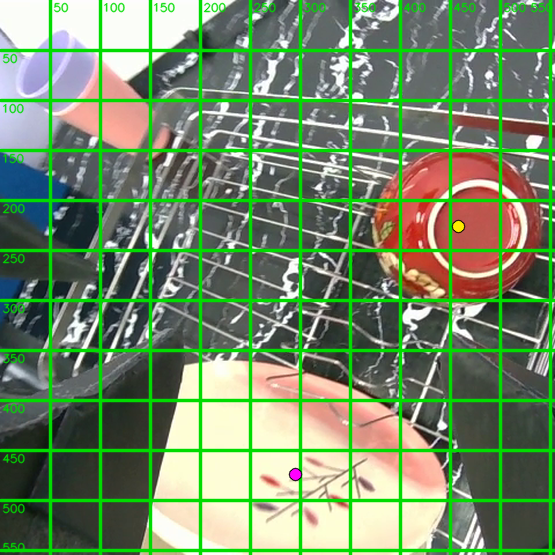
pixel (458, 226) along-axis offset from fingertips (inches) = 4.7
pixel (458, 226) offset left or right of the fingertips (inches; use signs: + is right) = 3.6
